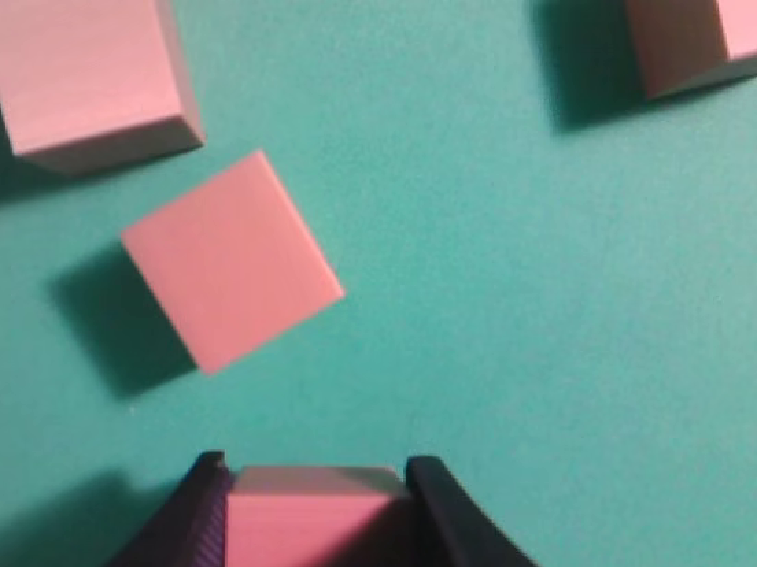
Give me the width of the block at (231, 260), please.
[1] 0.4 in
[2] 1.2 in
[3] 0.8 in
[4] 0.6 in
[2]
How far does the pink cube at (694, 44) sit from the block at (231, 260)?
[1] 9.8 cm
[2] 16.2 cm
[1]
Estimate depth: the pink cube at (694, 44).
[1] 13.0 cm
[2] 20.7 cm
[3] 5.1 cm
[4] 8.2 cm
[1]
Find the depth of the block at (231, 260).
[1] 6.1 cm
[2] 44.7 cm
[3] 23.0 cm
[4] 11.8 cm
[4]
